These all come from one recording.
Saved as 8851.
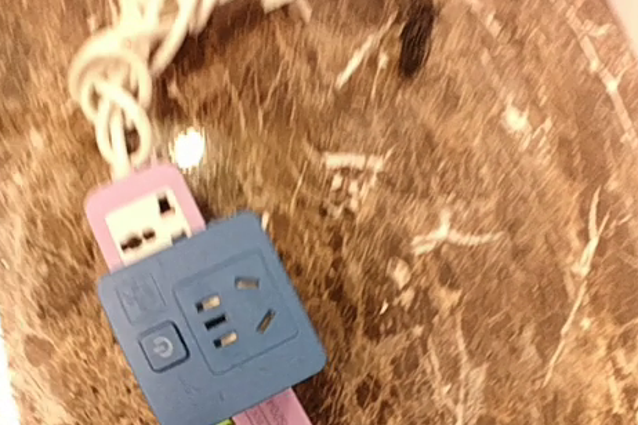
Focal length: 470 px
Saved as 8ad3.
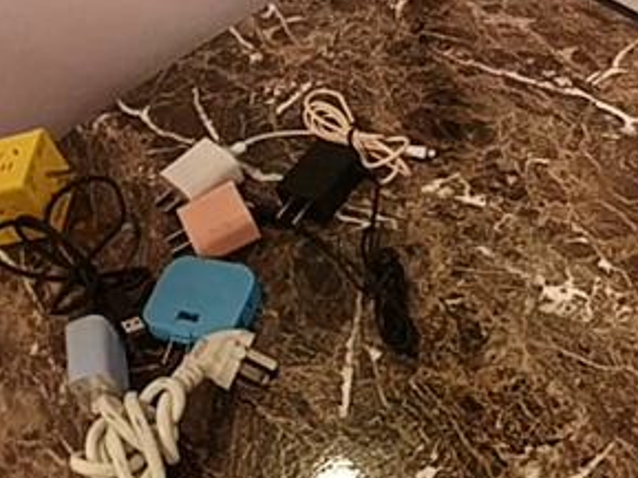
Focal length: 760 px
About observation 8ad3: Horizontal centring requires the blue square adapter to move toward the right.
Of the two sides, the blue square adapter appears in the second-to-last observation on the left.
